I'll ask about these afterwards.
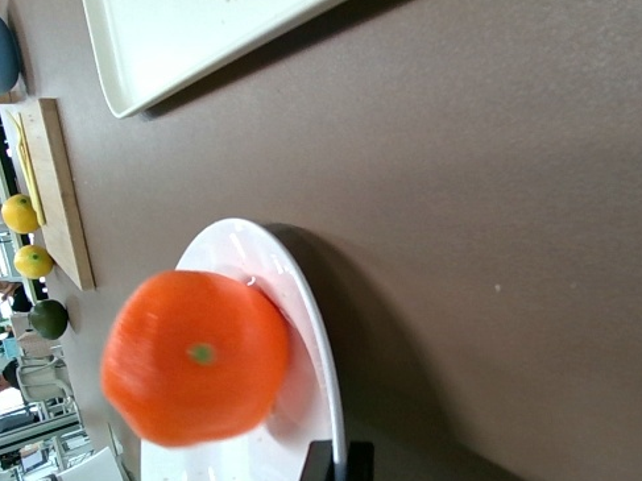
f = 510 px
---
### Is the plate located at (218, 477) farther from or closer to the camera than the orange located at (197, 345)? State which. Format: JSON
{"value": "farther"}

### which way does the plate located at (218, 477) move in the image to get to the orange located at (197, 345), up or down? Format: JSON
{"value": "up"}

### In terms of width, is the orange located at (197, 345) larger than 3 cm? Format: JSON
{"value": true}

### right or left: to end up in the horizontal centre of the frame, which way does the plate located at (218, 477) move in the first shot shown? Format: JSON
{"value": "right"}

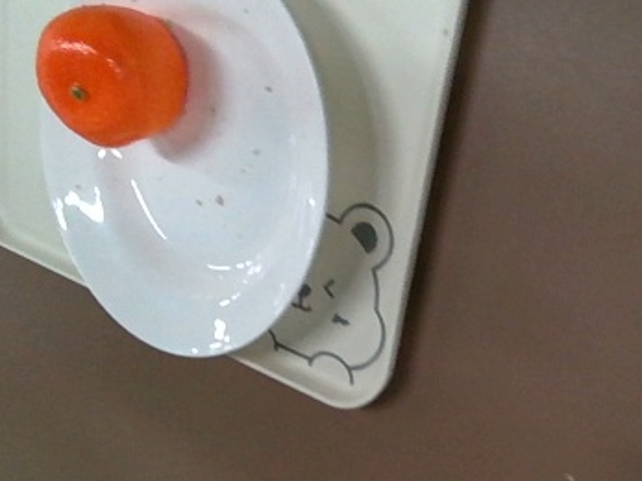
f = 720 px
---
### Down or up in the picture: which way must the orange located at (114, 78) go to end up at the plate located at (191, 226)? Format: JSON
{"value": "down"}

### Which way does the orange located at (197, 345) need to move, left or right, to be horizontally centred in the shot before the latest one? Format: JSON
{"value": "right"}

